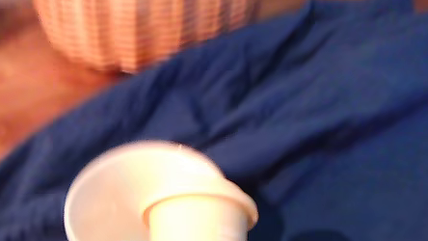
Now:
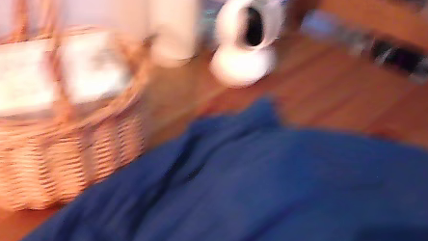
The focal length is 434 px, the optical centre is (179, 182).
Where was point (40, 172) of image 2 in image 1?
[135, 13]
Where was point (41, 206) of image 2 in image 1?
[133, 68]
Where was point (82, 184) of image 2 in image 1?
[182, 44]
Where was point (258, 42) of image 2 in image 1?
out of view
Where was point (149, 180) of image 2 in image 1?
[260, 49]
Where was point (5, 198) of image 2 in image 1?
[93, 48]
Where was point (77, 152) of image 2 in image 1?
out of view
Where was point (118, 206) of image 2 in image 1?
[220, 73]
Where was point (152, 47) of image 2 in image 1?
out of view
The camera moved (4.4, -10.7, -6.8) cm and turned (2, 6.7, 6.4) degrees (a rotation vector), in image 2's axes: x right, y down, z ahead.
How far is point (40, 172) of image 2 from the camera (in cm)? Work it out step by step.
Same point in image 1: (135, 13)
Lens distortion: small
Corrected for the turn = (135, 13) rotated by (-2, -6.7, -6.4) degrees = (66, 36)
Shift in y = 36 − 172 = -136 px
Pixels from centre = 36 − 182 = -146 px
Depth = (focal length × move down − pixels from centre × move ahead) / shift = (434 × (-10.7) − (-146) × (-6.8)) / (-136) = (-4643.8 − 992.8) / (-136) = -5636.6 / (-136) = 41.4 cm
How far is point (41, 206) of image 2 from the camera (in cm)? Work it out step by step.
Same point in image 1: (133, 68)
Lens distortion: small
Corrected for the turn = (133, 68) rotated by (-2, -6.7, -6.4) degrees = (70, 91)
Shift in y = 91 − 206 = -115 px
Pixels from centre = 91 − 182 = -91 px
Depth = (focal length × move down − pixels from centre × move ahead) / shift = (434 × (-10.7) − (-91) × (-6.8)) / (-115) = (-4643.8 − 618.8) / (-115) = -5262.6 / (-115) = 45.8 cm
